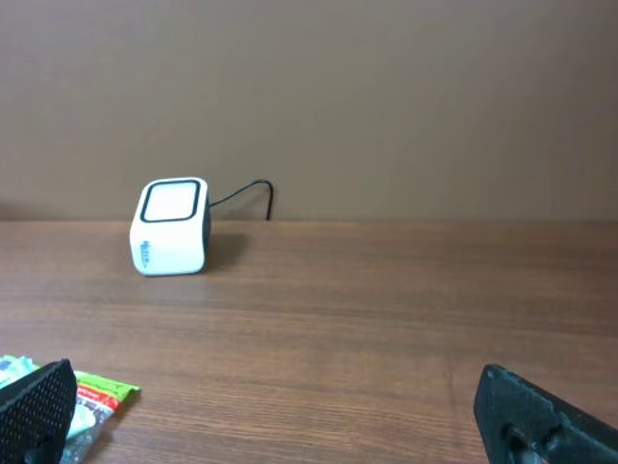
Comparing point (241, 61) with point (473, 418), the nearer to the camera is point (473, 418).
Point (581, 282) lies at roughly 46 centimeters from the camera.
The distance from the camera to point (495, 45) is 52 centimeters.
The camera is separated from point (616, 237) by 55 centimeters.
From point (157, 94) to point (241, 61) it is 13 centimeters.
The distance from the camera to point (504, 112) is 56 centimeters.
